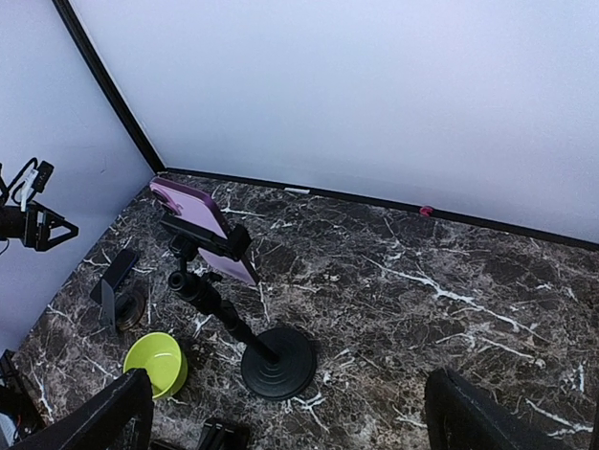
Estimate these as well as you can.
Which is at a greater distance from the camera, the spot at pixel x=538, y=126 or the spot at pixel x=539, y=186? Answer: The spot at pixel x=539, y=186
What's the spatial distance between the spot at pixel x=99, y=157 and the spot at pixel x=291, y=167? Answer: 55.3 cm
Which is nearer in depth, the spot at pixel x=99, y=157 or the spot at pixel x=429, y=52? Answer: The spot at pixel x=429, y=52
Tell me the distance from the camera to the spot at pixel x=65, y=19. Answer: 57.4 cm
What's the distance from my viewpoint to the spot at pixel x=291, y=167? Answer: 69.8 cm
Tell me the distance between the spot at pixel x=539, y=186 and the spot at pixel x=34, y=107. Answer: 107.7 cm
